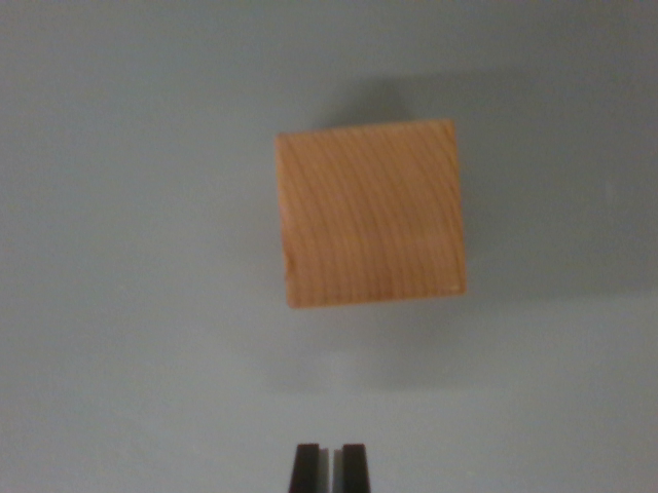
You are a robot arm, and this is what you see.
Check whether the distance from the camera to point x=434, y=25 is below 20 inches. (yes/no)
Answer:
yes
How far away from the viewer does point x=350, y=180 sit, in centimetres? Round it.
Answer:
It's about 15 centimetres away.
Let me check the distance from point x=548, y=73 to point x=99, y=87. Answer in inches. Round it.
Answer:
~5 inches
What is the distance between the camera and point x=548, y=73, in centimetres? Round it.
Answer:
Estimated at 20 centimetres.
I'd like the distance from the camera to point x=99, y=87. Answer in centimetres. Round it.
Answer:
It's about 20 centimetres away.
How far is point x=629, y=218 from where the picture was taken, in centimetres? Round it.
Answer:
Around 20 centimetres.
